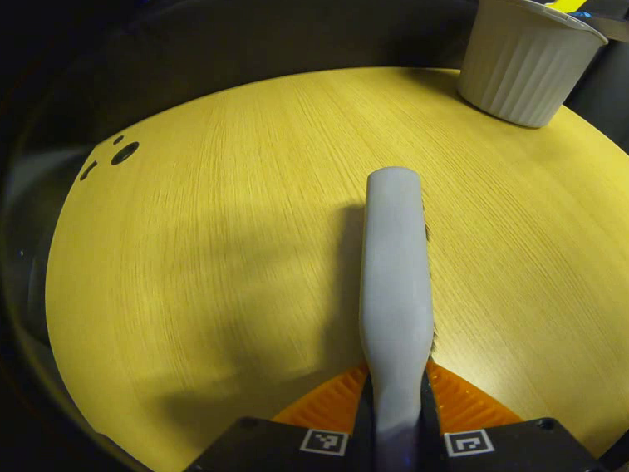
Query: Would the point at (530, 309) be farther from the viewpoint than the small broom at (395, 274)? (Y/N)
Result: Y.
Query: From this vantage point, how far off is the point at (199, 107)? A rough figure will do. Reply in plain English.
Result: Approximately 0.36 meters.
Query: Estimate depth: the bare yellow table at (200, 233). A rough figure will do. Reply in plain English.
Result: Roughly 0.21 meters from the viewpoint.
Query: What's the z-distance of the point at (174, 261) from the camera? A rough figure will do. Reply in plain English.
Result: Roughly 0.20 meters from the viewpoint.
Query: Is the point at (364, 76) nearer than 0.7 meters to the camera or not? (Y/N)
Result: Y.
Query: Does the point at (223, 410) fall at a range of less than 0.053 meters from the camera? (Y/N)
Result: N.
